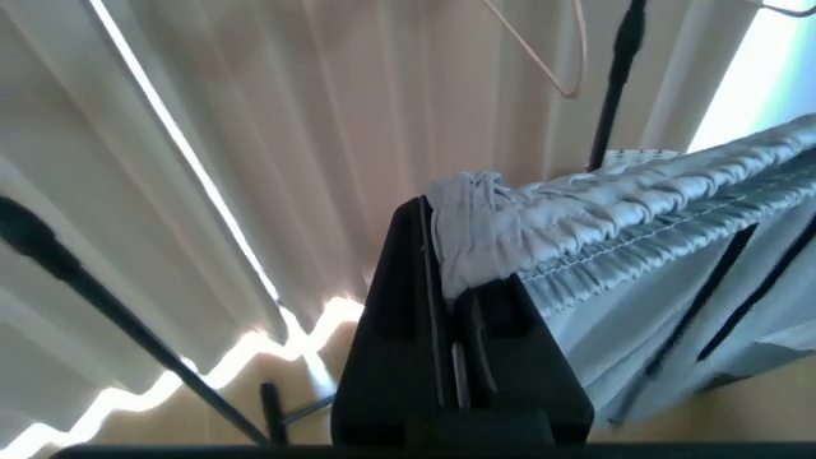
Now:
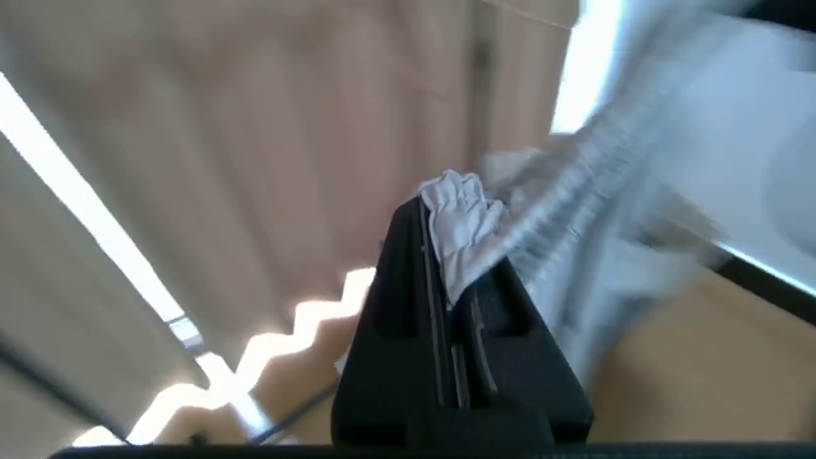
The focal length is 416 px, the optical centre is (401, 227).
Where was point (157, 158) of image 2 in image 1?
[261, 119]
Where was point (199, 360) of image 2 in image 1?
[282, 312]
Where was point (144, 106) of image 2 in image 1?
[254, 65]
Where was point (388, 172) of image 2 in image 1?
[490, 155]
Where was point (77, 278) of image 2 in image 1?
[181, 224]
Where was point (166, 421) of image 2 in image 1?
[244, 363]
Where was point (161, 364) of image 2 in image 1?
[248, 310]
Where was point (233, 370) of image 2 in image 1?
[309, 329]
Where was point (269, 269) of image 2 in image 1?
[354, 239]
